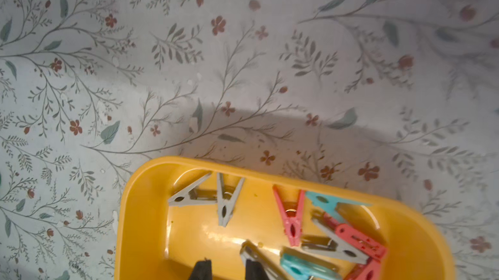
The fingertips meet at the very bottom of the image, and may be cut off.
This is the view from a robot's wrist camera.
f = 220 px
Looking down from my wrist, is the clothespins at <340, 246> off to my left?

No.

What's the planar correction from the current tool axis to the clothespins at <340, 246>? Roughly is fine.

10 cm right and 8 cm down.

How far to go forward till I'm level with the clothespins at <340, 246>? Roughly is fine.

8 cm.

